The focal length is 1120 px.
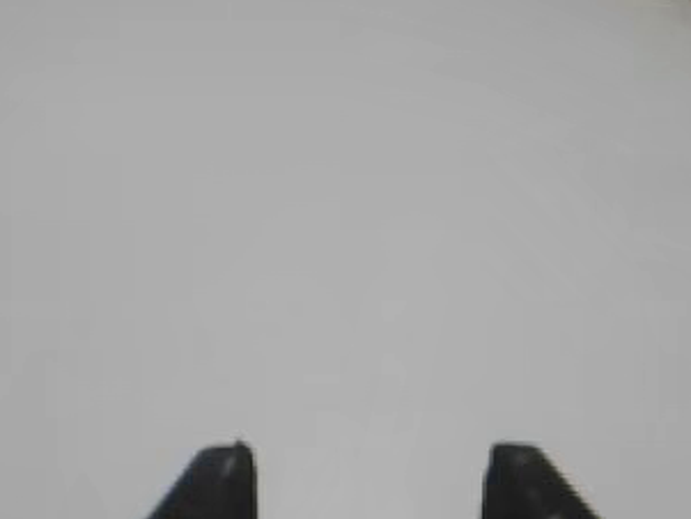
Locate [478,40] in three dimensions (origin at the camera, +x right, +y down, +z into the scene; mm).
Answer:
(59, -97, 495)

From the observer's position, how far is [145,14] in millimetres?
506

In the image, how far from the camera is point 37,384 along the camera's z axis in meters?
0.388

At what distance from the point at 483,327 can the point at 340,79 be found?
138mm

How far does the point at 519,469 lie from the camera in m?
0.112

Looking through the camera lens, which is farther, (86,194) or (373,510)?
(86,194)

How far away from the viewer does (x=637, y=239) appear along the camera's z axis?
0.425 m

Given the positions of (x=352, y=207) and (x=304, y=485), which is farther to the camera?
(x=352, y=207)

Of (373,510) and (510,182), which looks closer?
(373,510)

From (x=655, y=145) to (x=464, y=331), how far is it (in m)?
0.122

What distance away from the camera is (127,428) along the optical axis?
0.377 metres

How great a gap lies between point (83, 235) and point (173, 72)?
93mm

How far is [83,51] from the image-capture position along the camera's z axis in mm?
491

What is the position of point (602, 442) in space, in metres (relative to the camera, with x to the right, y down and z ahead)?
(0.085, 0.060, 0.373)

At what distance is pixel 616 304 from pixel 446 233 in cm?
6.8

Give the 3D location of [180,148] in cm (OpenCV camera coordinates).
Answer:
(-6.7, -4.5, 45.6)

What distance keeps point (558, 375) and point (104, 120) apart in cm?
21.3

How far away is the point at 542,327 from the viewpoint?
401mm

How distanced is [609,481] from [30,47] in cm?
30.6

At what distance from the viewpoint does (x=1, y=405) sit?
0.383 meters

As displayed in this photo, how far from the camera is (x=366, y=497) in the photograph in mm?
362
